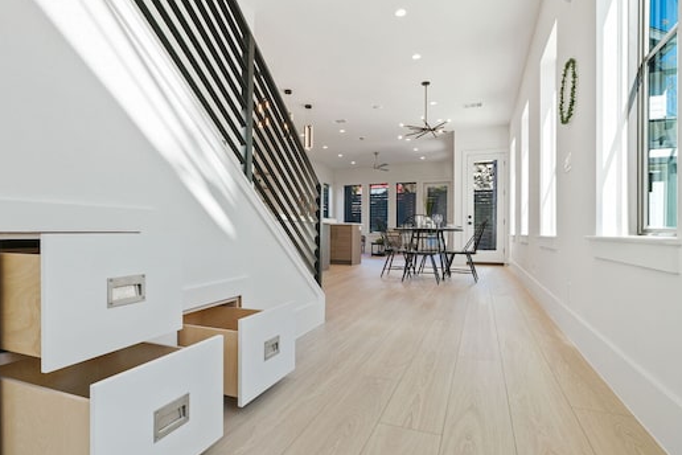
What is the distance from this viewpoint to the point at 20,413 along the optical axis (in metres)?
0.82

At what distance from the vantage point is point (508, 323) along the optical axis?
2.91m

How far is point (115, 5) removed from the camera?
118cm

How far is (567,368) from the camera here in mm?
1954

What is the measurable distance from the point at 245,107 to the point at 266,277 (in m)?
0.96

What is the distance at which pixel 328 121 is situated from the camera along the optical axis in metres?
8.13

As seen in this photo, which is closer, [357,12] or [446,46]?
[357,12]

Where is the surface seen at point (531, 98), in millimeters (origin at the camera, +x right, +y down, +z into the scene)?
(2344, -1592, 4809)

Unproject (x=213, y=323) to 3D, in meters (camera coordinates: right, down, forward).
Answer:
(-0.59, 0.44, 1.69)

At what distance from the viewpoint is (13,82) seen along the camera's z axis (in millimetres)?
903

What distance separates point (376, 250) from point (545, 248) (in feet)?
30.6

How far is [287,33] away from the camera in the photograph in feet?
14.5

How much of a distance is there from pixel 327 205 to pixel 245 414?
12.4 m

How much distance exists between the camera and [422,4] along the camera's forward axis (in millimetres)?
3903

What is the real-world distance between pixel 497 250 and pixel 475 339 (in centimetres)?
646

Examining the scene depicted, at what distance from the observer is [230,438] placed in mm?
1183

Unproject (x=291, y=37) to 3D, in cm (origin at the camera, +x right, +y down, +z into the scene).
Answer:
(-62, -230, 453)

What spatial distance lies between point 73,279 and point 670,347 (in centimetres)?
172

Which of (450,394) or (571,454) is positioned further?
(450,394)

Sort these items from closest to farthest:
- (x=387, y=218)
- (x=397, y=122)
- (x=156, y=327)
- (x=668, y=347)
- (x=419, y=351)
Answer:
(x=156, y=327), (x=668, y=347), (x=419, y=351), (x=397, y=122), (x=387, y=218)

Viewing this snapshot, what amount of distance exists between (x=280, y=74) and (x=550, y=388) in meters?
5.26

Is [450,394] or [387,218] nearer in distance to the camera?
[450,394]

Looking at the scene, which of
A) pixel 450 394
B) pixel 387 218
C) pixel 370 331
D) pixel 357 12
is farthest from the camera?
pixel 387 218
